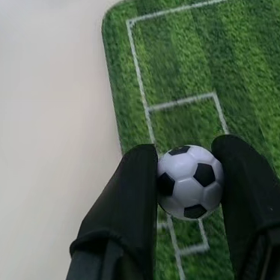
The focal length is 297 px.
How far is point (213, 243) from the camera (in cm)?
10.8
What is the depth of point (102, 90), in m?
0.136
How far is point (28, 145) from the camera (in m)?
0.131
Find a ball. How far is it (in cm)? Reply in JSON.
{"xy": [189, 181], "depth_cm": 8.1}
